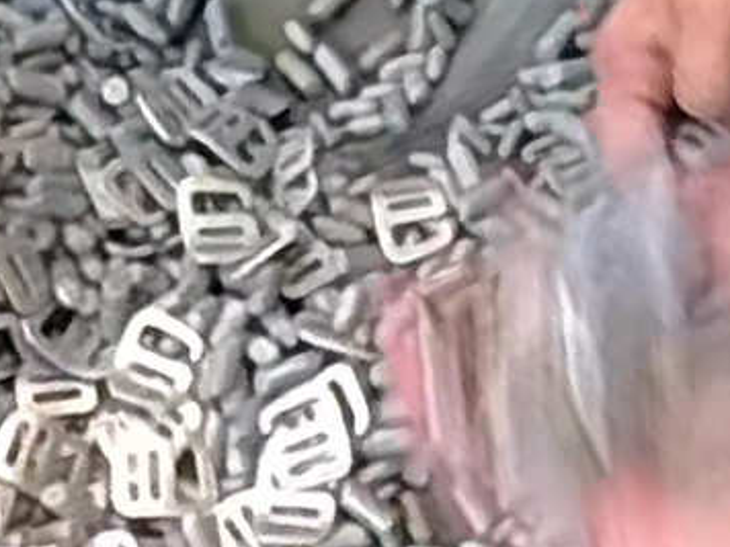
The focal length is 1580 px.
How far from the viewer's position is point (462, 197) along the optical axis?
1.826 feet

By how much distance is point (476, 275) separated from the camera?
0.54m

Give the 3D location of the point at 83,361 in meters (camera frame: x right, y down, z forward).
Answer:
(-0.092, 0.029, 0.521)

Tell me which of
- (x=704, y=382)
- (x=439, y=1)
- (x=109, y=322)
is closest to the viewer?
(x=704, y=382)

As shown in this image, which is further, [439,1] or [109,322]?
[439,1]

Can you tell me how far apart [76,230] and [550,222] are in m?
0.16

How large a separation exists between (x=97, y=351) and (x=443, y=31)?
176mm

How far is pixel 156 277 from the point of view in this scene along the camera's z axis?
0.53 m

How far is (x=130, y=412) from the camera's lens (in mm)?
521

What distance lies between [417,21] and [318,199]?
0.08 m

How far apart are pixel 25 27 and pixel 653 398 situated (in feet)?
1.10

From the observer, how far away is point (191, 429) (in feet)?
1.71

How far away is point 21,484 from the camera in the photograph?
19.76 inches

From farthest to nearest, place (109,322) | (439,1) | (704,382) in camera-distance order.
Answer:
(439,1), (109,322), (704,382)

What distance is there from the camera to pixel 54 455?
1.674ft

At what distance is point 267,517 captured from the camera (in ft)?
1.66

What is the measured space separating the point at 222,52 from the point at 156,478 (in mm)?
167

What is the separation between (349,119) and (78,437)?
15.1cm

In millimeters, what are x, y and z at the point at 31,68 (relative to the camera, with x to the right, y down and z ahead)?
(-117, -72, 559)

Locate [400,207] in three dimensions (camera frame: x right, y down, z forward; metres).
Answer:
(0.013, -0.023, 0.551)

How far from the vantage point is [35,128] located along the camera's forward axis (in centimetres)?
54.8

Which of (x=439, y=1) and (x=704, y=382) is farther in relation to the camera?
(x=439, y=1)
